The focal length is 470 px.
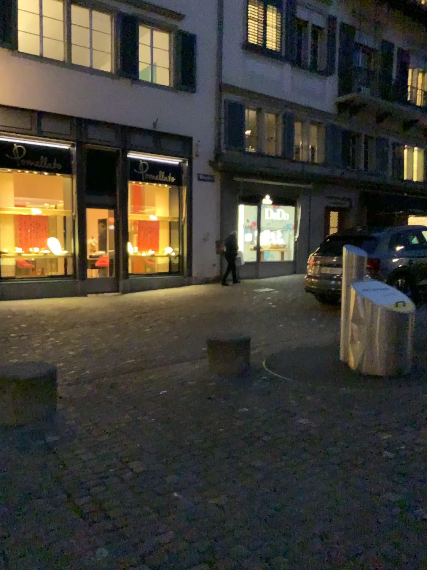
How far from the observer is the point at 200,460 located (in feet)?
9.95

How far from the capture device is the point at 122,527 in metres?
2.33

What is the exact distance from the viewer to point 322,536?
2205 mm

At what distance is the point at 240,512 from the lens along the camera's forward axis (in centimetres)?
242

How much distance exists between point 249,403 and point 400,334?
180 centimetres

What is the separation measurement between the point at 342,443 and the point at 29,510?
6.53ft

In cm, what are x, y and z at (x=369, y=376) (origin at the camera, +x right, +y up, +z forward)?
(156, -97, 473)

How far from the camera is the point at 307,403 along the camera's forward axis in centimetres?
406

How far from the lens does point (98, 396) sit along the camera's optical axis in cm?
441

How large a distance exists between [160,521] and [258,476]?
2.22 ft

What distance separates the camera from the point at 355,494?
2.55m

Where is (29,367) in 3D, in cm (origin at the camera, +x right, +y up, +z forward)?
(-160, -77, 413)

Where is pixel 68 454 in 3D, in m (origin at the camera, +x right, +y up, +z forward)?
(-0.97, -1.18, 3.20)

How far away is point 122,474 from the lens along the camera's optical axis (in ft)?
9.47

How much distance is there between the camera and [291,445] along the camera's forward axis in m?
3.22
